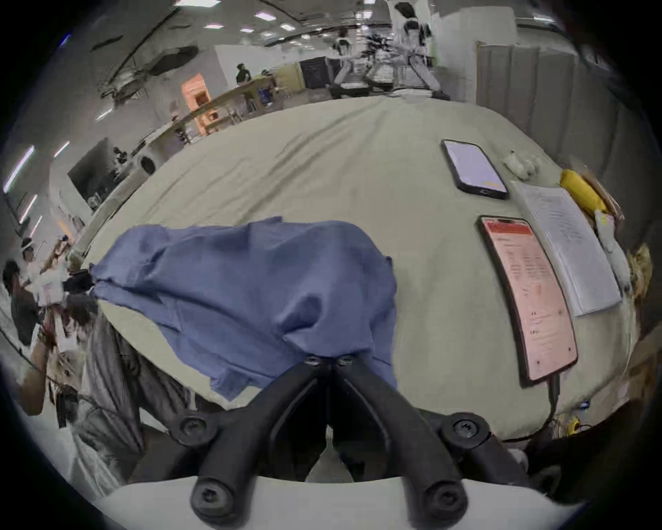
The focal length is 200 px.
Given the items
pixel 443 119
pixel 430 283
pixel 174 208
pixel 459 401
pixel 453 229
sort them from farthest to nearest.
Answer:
1. pixel 443 119
2. pixel 174 208
3. pixel 453 229
4. pixel 430 283
5. pixel 459 401

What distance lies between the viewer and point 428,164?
24.1 centimetres

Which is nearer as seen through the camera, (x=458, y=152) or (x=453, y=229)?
(x=453, y=229)

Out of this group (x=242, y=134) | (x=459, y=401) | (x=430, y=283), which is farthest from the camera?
(x=242, y=134)

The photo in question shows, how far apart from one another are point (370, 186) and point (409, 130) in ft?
0.799

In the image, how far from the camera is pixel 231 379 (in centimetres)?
10.3

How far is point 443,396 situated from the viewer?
93 millimetres

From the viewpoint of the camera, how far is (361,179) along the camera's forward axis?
237 mm

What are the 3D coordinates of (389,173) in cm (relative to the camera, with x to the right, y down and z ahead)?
(7.9, -12.4, 23.8)

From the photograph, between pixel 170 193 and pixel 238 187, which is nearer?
pixel 238 187

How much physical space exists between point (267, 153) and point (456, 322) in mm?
437

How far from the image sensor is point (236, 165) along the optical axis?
362 millimetres

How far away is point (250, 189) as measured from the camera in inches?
10.88

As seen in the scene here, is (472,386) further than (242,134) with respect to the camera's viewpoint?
No

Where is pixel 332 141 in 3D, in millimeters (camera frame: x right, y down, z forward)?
(3, -241, 333)

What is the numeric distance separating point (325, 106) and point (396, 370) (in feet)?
2.967

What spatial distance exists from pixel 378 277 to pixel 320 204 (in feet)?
0.444

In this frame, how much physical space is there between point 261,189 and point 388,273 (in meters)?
0.236

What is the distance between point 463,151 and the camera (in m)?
0.244

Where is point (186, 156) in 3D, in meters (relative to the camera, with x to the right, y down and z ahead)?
(-0.733, -0.552, 0.713)

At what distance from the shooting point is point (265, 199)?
24.8 cm

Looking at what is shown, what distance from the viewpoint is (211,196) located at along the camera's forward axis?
29.9 cm

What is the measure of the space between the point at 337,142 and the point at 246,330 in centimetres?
35.6
